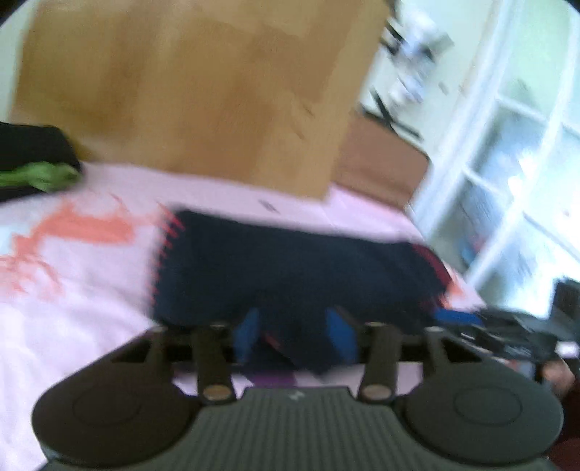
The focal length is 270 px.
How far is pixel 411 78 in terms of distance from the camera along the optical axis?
0.488 meters

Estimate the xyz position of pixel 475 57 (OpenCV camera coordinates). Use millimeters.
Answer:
(543, -580, 522)

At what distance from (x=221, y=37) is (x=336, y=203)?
1.459 ft

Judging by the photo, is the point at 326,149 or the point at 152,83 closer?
the point at 152,83

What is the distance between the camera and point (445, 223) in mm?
744

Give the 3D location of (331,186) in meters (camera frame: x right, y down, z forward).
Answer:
(0.086, -0.148, 0.618)

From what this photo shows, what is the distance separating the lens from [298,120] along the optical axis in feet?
1.654

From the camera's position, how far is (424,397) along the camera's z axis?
0.175 feet

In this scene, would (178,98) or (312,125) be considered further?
(312,125)

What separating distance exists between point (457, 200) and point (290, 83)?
58.4 cm

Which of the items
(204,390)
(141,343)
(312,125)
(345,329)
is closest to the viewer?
(204,390)

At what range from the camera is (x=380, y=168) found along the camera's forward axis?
63.7 cm

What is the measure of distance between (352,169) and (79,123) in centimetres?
60.5

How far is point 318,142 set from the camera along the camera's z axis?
1.794 ft

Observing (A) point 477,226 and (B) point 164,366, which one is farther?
(A) point 477,226

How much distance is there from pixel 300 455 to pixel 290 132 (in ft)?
1.807

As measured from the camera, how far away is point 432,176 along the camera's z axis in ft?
2.391

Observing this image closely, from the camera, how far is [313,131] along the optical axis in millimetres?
528

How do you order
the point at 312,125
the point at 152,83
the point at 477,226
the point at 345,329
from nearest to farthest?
1. the point at 345,329
2. the point at 152,83
3. the point at 312,125
4. the point at 477,226

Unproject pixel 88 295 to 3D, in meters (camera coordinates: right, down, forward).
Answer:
(-0.172, 0.038, 0.177)

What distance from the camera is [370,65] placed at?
474mm

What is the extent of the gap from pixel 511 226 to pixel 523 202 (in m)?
0.072

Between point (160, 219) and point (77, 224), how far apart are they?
109mm
